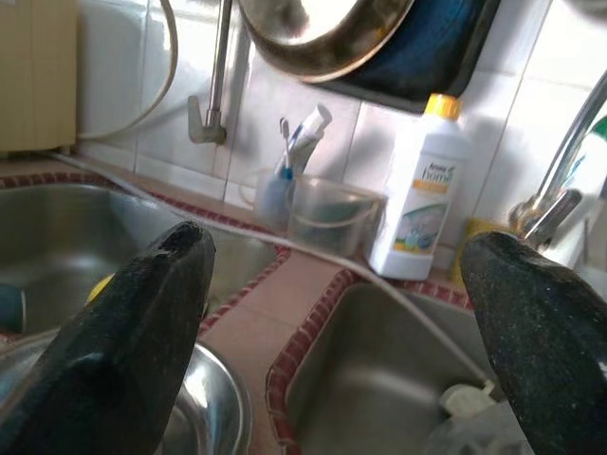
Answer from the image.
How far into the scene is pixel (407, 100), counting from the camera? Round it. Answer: That's 50 centimeters.
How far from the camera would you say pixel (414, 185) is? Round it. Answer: Approximately 45 centimeters.
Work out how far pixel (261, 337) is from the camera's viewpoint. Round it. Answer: Depth: 32 centimeters.
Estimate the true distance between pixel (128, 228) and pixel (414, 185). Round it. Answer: It comes to 45 centimeters.
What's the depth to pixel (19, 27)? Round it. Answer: It's about 56 centimeters away.
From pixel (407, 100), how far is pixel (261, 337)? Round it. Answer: They're about 36 centimeters apart.
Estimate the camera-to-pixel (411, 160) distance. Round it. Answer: 45 centimeters or so.
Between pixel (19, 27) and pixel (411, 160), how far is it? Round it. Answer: Around 59 centimeters.
